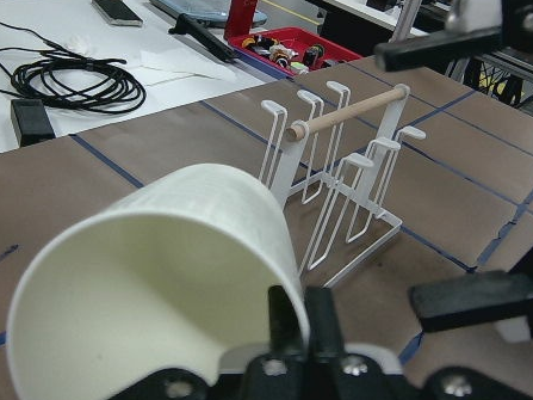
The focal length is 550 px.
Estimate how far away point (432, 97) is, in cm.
119.8
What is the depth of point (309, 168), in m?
0.715
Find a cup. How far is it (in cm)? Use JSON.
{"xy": [152, 285], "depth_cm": 19.9}
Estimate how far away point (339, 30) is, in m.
2.140
